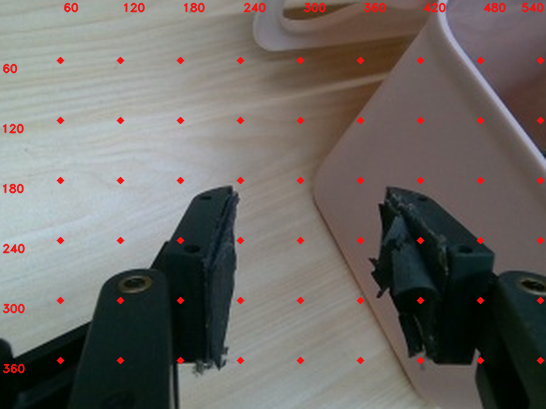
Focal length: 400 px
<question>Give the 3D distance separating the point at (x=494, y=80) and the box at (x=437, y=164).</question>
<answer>about 0.141 metres</answer>
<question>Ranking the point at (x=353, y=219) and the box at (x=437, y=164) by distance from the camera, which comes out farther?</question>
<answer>the point at (x=353, y=219)</answer>
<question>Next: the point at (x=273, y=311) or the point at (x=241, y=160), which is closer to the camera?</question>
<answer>the point at (x=273, y=311)</answer>
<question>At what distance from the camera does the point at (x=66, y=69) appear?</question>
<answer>about 0.223 metres</answer>
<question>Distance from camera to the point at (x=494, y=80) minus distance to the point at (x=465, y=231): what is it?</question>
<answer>about 0.162 metres</answer>
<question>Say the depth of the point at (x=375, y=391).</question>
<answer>about 0.199 metres</answer>
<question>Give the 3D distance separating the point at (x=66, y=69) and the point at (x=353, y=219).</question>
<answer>about 0.180 metres</answer>
